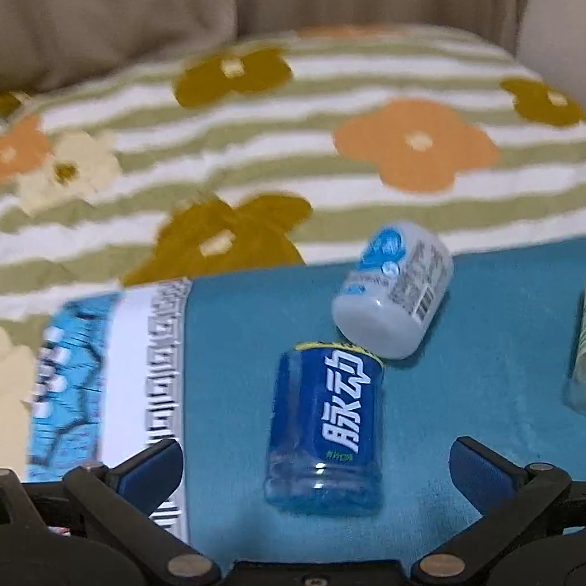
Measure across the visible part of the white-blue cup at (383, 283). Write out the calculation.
Real size ≈ 5.9 cm
Edges: (354, 268), (437, 311)
Size in the image = √((437 − 354)² + (311 − 268)²) = 93 px
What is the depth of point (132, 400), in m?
0.284
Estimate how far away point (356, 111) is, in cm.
72.7
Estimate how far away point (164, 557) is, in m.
0.062
